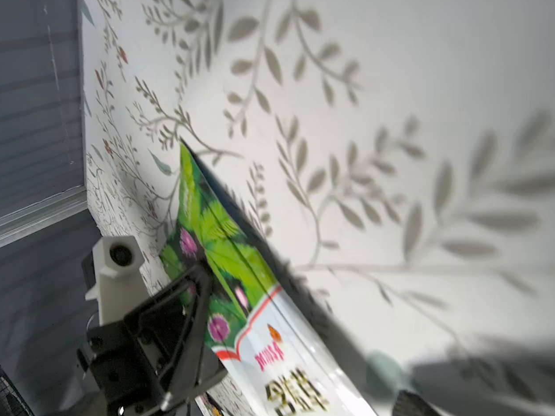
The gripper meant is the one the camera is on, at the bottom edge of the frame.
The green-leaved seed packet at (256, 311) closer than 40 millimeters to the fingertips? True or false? False.
